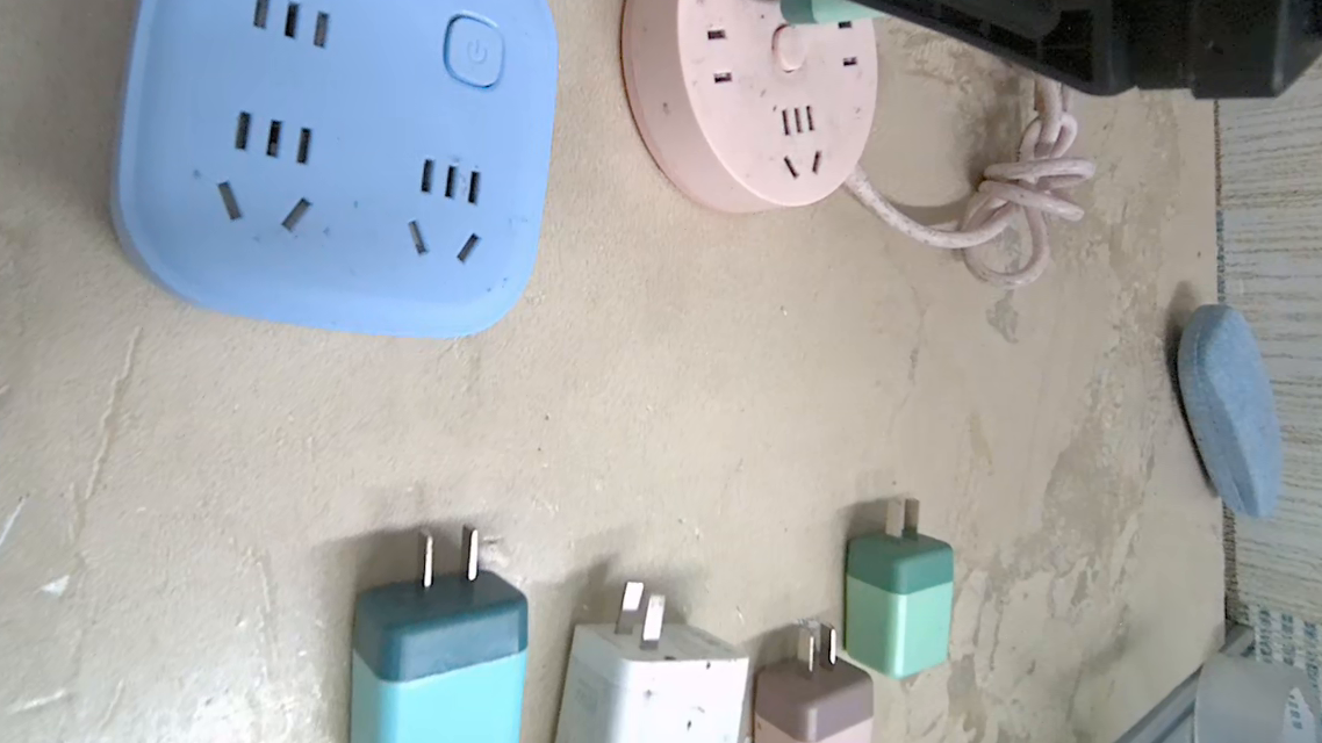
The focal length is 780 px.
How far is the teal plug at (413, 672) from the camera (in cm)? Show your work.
Actual span ≈ 4.5 cm
Edges: (349, 671), (525, 676)
Span in pixels = √((525 − 349)² + (676 − 671)²) = 176 px
Depth = focal length × actual span ÷ span in pixels = 780 × 4.5 ÷ 176 = 19.9 cm
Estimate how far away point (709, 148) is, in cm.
24.7
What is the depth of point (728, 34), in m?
0.25
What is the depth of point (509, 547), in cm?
23.3
